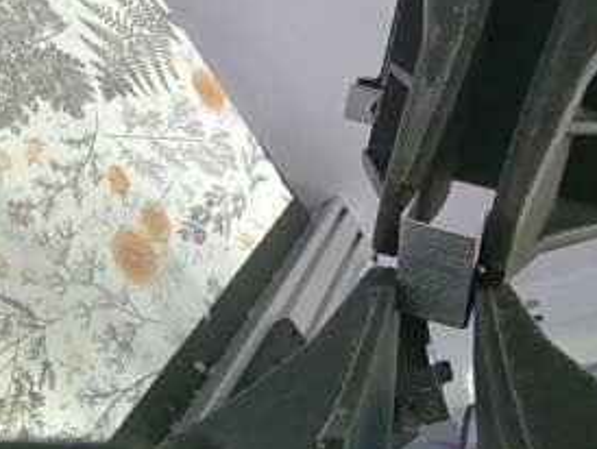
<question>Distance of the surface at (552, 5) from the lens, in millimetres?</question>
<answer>About 183 mm</answer>
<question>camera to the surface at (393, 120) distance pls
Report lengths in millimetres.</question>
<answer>About 205 mm</answer>
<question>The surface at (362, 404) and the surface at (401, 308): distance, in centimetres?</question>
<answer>About 5.1 cm</answer>
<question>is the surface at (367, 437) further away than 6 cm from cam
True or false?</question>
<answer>True</answer>
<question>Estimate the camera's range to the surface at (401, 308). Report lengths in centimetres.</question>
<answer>About 13.8 cm</answer>
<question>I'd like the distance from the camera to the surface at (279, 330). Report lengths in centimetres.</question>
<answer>About 67.8 cm</answer>
